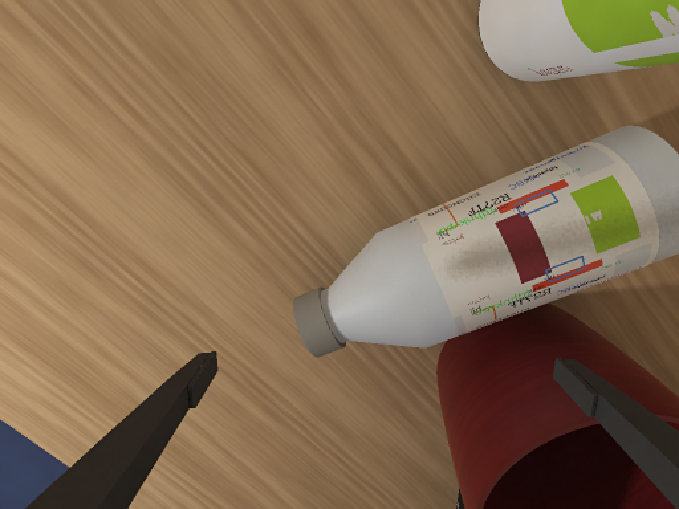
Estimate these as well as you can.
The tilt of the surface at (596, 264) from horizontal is 16°.
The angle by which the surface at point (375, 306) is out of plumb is 59°.
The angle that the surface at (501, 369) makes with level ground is 88°.
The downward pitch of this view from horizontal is 70°.
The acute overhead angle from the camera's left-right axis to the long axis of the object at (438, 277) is 25°.
